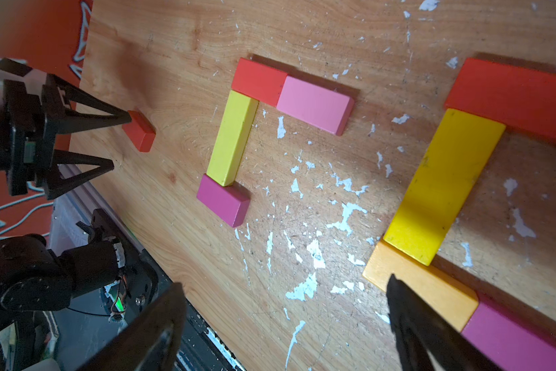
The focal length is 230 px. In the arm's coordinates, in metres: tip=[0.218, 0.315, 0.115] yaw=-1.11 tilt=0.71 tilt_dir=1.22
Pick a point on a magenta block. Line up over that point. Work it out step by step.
Magenta block: at (514, 337)
Going straight down, the gripper lands at: (351, 236)
Error right in the picture ≈ 0.092 m
Error up in the picture ≈ -0.036 m
Picture right, in the arm's axes = (cos(yaw), sin(yaw)) = (cos(-1.11), sin(-1.11)) = (0.445, -0.896)
Picture up, in the arm's axes = (-sin(yaw), cos(yaw)) = (0.896, 0.445)
Move = error right × picture right + error up × picture up = 0.092 × (0.445, -0.896) + (-0.036) × (0.896, 0.445) = (0.009, -0.098) m
New position = tip + move = (0.218, 0.315) + (0.009, -0.098) = (0.227, 0.217) m
Length of the move = √(0.009² + (-0.098)²) = 0.098 m
Lined up before moving (within 0.02 m)? 0.098 ≥ 0.02, so no
